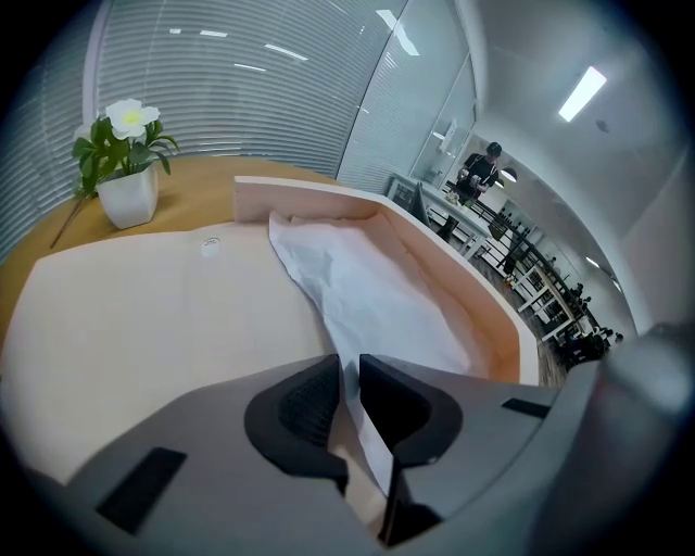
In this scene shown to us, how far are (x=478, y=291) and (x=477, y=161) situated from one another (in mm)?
2774

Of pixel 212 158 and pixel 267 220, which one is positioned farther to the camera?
pixel 212 158

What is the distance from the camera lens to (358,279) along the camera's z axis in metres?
0.154

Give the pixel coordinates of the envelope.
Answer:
(141, 315)

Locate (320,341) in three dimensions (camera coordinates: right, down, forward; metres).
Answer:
(-0.019, 0.047, 0.119)

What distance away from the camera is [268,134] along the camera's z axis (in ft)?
1.695

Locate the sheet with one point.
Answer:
(370, 293)

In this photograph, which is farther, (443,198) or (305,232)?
(443,198)

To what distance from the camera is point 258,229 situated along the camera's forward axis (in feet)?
0.594

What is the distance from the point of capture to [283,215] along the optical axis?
0.645ft

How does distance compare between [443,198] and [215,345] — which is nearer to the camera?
[215,345]

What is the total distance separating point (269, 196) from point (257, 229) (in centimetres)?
4.3

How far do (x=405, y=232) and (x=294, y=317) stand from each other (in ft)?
0.580

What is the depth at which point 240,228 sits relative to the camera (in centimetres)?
17.4

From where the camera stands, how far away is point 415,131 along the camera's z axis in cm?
114.2

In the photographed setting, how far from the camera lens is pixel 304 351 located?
0.362ft

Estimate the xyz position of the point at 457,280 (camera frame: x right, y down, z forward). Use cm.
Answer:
(13.2, 0.2, 17.3)

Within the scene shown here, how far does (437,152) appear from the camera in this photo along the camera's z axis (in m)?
1.767

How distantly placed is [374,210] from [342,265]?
12.6 cm
